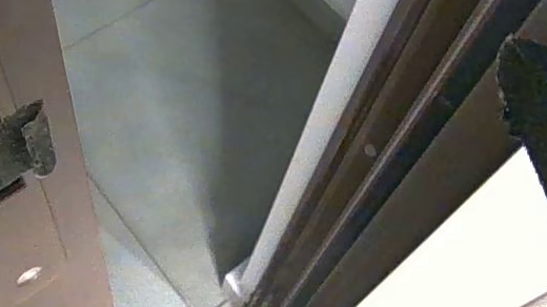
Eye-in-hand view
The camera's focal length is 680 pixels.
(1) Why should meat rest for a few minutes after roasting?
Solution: Resting helps the meat keep more of its juices when it is cut.
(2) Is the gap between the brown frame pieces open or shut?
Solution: Open
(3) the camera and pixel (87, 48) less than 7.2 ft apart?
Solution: Yes
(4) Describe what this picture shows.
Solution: It is a tilted close-up of brown frame pieces on either side of a gap, with a pale grey tiled floor seen through it and dark gripper tips at the left and right edges.
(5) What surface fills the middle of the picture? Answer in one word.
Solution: Floor
